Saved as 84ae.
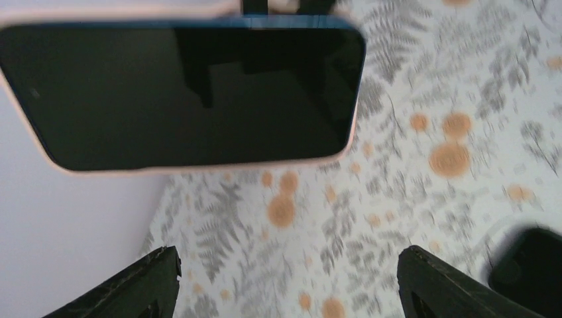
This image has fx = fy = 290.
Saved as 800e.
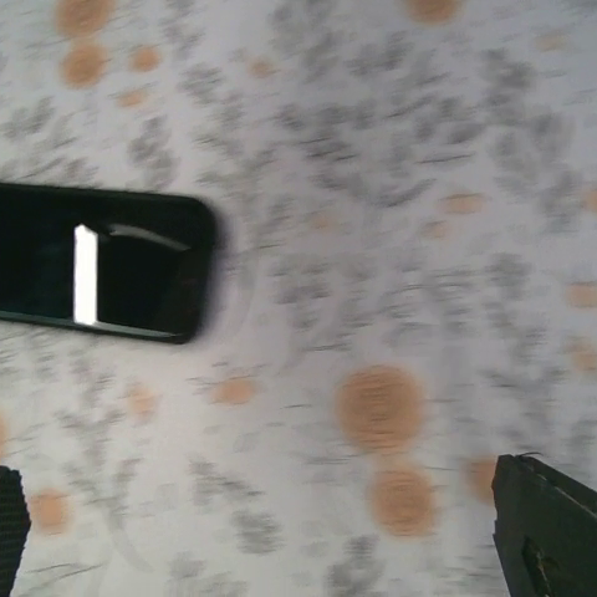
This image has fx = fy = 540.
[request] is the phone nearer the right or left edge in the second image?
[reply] left
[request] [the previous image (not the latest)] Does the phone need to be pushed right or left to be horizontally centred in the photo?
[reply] right
